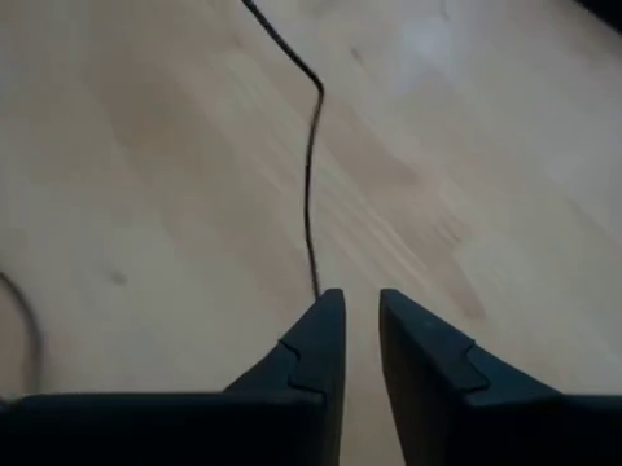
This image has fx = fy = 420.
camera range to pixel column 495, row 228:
19.8 cm
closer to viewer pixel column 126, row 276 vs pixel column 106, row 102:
Pixel column 126, row 276
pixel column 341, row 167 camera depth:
21.0 cm
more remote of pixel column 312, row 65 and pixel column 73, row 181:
Pixel column 312, row 65
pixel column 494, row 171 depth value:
21.3 cm
